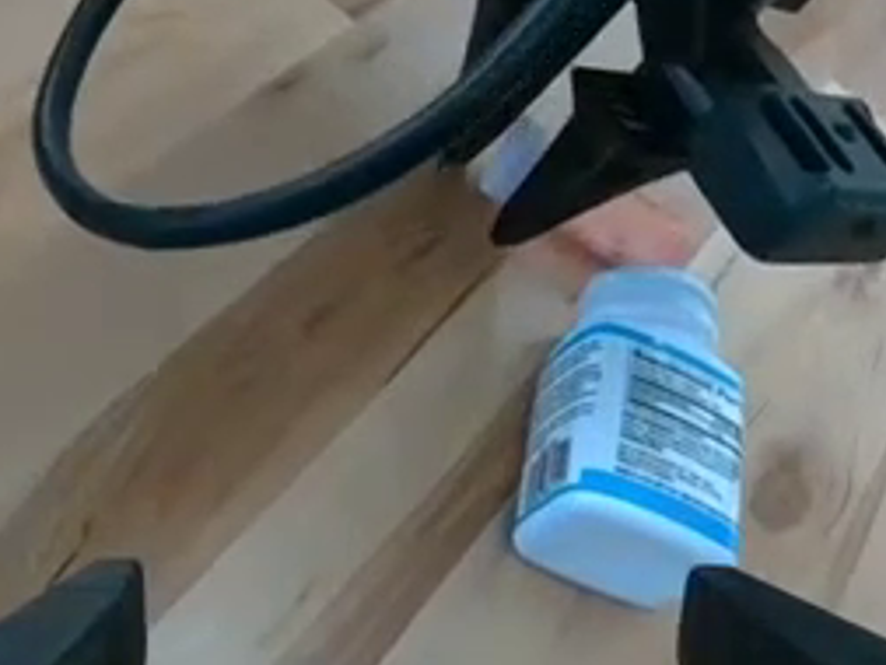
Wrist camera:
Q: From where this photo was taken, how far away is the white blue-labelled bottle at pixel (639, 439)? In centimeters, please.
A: Around 27.5 centimeters
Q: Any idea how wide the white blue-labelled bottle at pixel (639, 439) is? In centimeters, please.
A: Around 5.4 centimeters
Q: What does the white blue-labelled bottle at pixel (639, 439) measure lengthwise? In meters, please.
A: Around 0.090 meters
